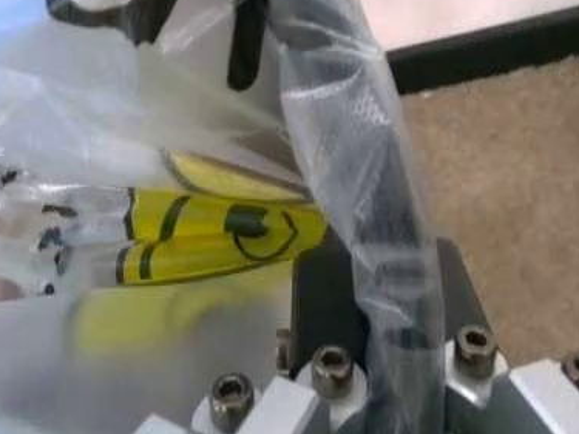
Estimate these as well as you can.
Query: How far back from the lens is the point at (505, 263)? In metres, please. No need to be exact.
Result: Roughly 0.46 m
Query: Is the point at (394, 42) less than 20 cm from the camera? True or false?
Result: False
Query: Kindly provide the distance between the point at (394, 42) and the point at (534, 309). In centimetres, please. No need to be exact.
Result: Roughly 25 cm
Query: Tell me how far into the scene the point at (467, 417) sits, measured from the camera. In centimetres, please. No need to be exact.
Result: Roughly 9 cm
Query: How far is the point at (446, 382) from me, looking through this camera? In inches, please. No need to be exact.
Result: Roughly 4 in
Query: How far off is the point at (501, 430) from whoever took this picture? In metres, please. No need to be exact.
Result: Roughly 0.08 m
